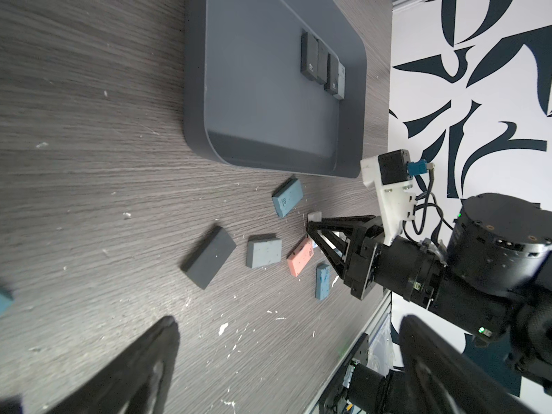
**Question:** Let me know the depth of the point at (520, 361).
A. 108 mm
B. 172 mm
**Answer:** B. 172 mm

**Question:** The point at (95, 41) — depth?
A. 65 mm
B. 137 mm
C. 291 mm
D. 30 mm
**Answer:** B. 137 mm

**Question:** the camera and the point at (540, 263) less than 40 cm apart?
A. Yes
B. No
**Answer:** A. Yes

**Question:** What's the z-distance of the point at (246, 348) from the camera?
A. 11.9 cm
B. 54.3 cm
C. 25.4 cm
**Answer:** C. 25.4 cm

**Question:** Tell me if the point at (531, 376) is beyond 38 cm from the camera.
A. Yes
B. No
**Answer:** B. No

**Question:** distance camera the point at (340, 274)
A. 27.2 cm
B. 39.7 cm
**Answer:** A. 27.2 cm

